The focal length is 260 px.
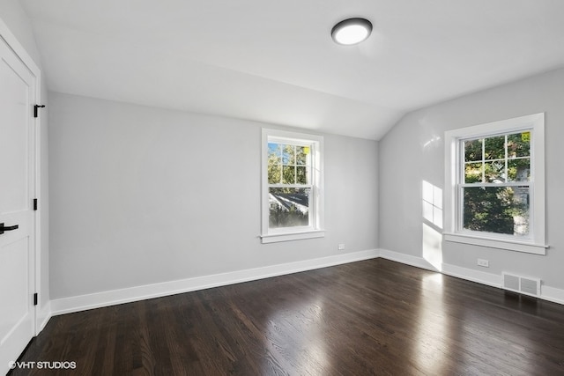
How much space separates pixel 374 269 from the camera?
14.1ft

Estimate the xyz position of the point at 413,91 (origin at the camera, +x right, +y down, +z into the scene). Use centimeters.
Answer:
(184, -135, 369)

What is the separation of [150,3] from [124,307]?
2.94 meters

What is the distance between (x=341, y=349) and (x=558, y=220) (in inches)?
118

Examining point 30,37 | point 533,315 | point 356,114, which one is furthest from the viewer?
point 356,114

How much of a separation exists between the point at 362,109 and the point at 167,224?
11.0 ft

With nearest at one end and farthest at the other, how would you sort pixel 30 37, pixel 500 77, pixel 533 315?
pixel 30 37, pixel 533 315, pixel 500 77

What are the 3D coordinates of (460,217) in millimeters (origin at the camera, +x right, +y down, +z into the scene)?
(2711, 442, 4012)

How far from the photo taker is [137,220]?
313 cm

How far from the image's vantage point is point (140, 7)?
6.57 feet

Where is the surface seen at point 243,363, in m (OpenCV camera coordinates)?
(-0.28, 1.30, 1.96)

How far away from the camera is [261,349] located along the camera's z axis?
213cm

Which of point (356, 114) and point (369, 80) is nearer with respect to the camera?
point (369, 80)

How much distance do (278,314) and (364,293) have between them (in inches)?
47.3

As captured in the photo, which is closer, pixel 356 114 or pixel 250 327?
pixel 250 327

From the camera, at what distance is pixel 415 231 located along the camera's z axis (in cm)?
450

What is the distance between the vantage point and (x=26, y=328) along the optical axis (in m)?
2.11

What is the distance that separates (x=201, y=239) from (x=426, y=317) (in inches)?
108

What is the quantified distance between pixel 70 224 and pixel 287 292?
2.56 meters

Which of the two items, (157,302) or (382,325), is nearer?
(382,325)

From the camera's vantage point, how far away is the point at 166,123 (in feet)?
10.8

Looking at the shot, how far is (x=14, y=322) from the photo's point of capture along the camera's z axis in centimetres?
190

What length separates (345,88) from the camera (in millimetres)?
3564
